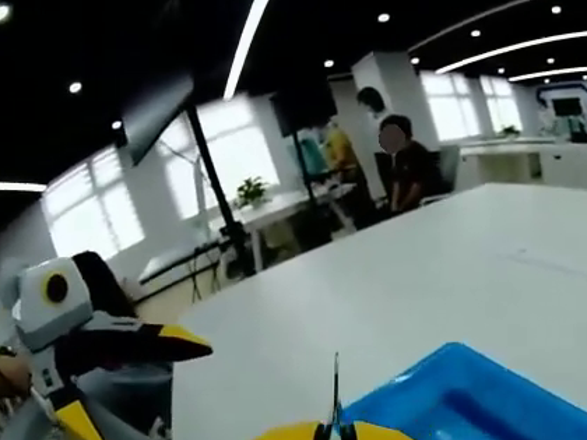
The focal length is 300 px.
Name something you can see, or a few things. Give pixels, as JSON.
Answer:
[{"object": "tweezers", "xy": [336, 398]}]

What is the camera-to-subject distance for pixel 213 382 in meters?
0.344

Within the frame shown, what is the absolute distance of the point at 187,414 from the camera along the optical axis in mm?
289

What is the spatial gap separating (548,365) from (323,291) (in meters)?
0.388

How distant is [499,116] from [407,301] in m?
6.540

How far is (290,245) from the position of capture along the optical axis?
3.040 meters

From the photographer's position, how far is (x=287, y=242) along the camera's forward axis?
3.045m

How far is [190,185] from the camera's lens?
418.6 centimetres

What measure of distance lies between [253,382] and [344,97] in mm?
4906

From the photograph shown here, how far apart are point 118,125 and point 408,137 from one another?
3966mm

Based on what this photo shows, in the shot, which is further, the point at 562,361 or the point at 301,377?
the point at 301,377

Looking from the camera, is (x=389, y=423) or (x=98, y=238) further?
(x=98, y=238)

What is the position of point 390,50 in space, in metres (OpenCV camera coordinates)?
(1.264, -2.526, 3.622)

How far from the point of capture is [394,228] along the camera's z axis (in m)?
0.750

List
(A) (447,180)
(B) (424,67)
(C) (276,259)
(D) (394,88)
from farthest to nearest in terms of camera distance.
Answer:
(B) (424,67) → (D) (394,88) → (C) (276,259) → (A) (447,180)

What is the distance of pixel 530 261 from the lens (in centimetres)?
35.7

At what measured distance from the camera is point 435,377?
0.194 metres

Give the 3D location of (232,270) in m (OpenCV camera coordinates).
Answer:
(-0.487, 0.386, 2.294)
